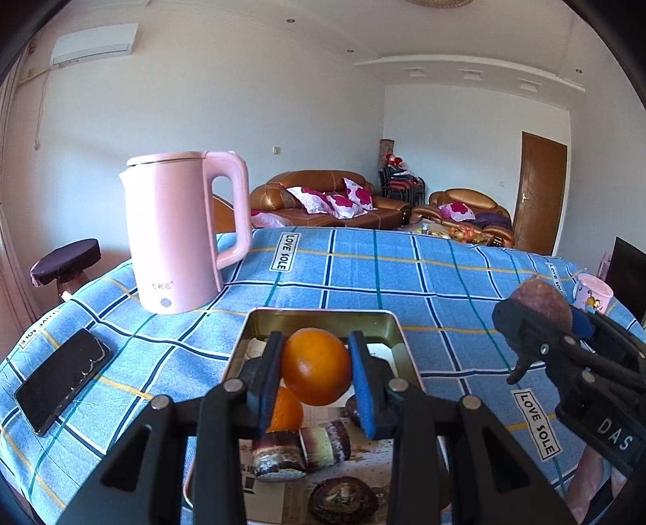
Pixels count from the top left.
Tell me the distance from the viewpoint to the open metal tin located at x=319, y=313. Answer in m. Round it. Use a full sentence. The picture puts the open metal tin located at x=319, y=313 at a depth of 0.25m.
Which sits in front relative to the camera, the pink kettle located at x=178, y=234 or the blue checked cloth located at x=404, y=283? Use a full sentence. Of the pink kettle located at x=178, y=234 and the blue checked cloth located at x=404, y=283, the one in front from the camera's view is the pink kettle.
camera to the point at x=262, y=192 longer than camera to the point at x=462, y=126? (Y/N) N
